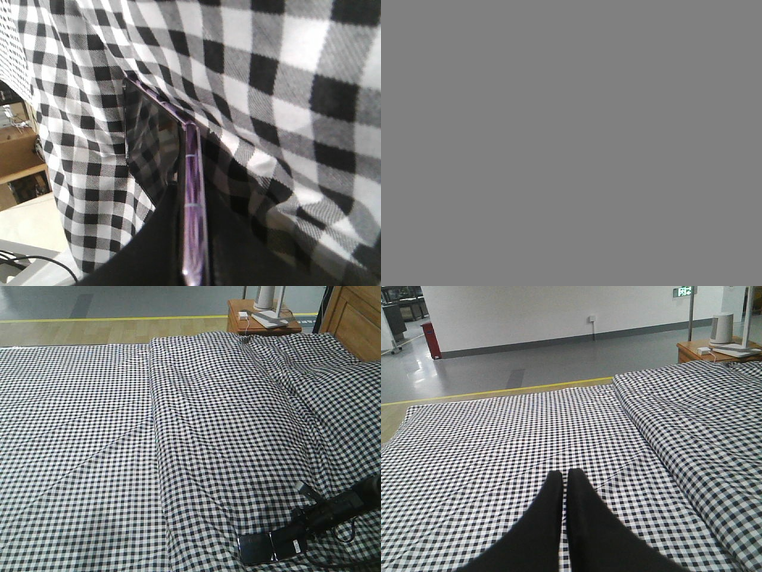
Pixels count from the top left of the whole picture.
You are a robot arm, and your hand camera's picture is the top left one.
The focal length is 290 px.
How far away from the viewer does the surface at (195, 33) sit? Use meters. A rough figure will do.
0.09 meters.

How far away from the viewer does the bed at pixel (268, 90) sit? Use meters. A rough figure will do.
0.08 meters.

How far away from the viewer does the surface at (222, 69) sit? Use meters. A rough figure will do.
0.09 meters.

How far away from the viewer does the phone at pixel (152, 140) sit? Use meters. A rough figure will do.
0.17 meters.

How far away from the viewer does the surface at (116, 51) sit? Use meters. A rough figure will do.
0.16 meters.

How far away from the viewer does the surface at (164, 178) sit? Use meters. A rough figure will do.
0.16 meters.

